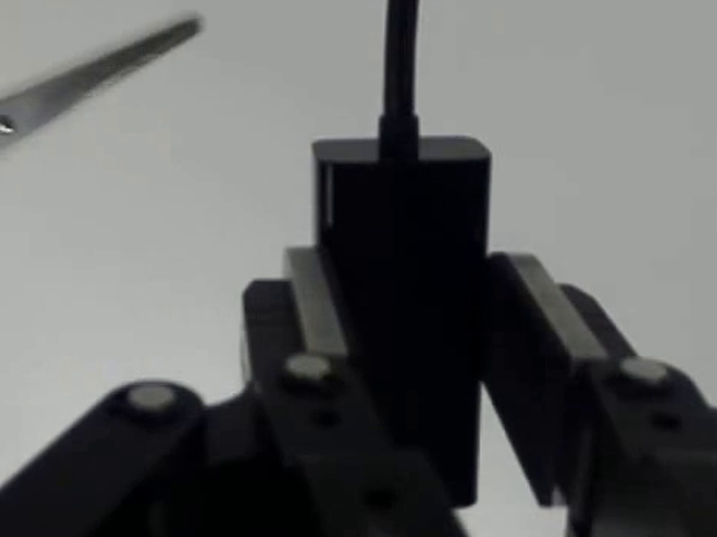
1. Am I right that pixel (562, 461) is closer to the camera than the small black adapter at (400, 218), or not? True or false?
True
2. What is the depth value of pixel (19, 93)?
31.9 centimeters
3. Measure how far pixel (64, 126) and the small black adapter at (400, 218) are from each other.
19.2 centimeters
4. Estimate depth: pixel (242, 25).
31.5 centimeters
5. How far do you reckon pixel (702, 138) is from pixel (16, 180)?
21.4 centimeters
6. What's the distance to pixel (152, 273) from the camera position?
34.8 centimeters
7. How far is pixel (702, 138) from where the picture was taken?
33.8 centimeters
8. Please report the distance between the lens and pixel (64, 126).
32.5 centimeters
